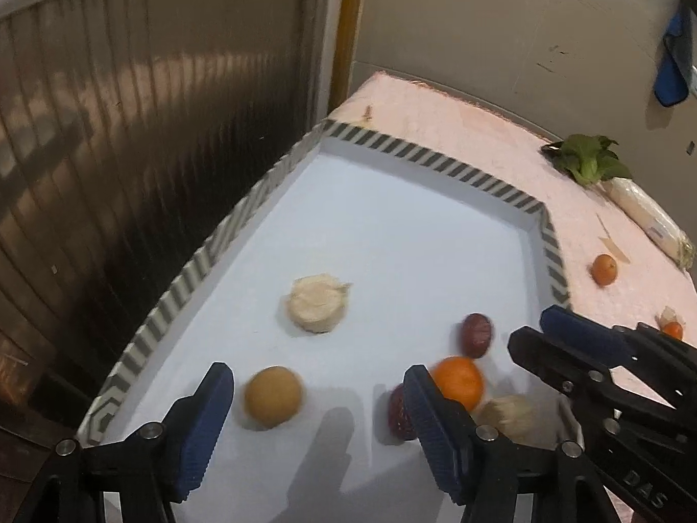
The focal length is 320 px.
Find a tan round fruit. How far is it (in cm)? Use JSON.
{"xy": [272, 398], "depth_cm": 12.6}
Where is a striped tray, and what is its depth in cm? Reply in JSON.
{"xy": [423, 153], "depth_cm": 24.8}
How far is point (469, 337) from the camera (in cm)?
16.5
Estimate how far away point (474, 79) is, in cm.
56.3
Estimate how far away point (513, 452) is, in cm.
6.3
